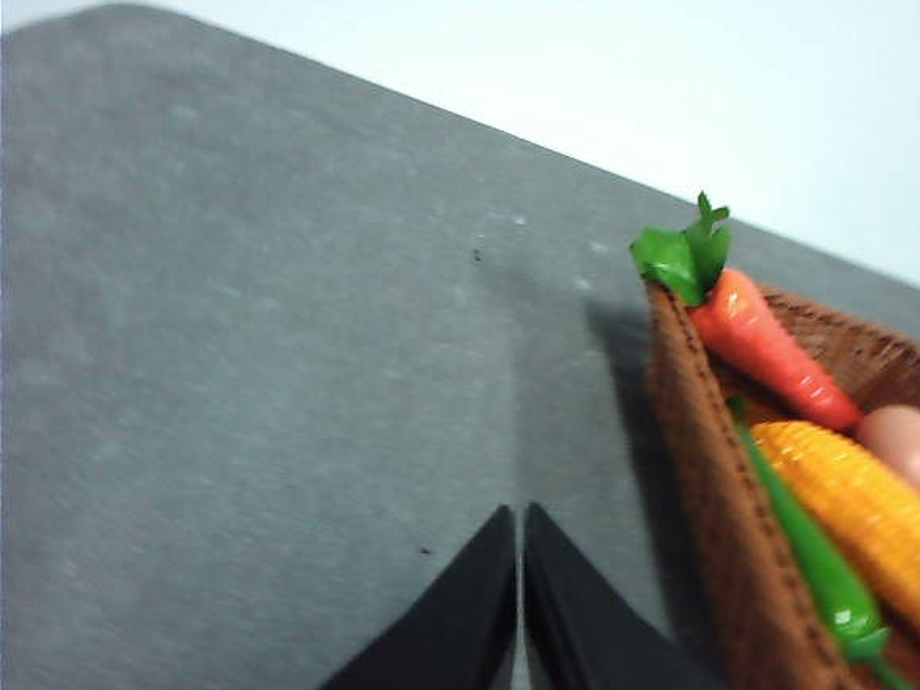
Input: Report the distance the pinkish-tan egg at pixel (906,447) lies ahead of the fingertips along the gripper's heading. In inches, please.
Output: 8.9 inches
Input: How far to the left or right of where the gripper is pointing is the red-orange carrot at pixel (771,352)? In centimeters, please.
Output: 13.5 centimeters to the right
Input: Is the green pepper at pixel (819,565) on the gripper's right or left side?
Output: Right
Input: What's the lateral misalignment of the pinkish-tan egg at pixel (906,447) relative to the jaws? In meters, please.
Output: 0.196 meters to the right
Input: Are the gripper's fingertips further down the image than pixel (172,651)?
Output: No
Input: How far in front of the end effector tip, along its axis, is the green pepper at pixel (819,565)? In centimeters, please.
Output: 12.5 centimeters
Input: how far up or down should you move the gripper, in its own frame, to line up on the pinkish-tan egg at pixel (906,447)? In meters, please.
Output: 0.105 meters down
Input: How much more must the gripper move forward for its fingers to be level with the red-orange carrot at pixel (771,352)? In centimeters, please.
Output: 26.2 centimeters
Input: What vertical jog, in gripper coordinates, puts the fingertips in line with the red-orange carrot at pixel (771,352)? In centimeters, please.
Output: 6.7 centimeters down
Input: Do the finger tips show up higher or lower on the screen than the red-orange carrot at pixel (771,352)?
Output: Lower
